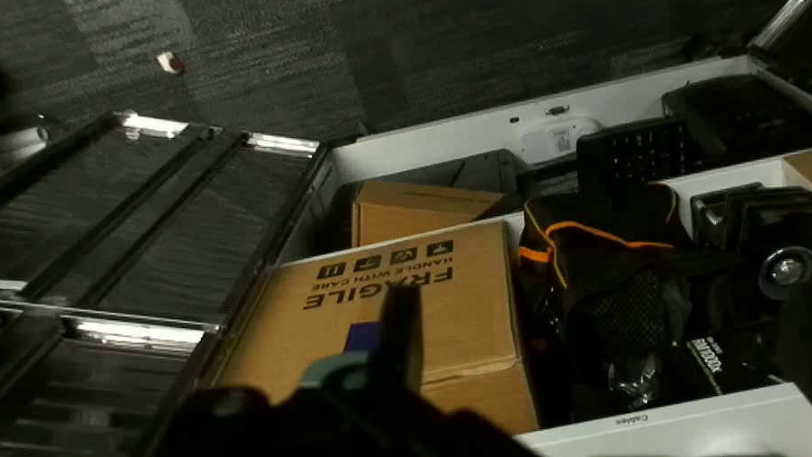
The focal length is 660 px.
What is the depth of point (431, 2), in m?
1.232
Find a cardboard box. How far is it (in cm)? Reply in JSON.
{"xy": [400, 210], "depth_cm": 94.7}
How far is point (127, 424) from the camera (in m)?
0.591
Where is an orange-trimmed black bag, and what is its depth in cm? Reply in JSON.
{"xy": [630, 290], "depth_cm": 68.0}
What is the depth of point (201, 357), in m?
0.669
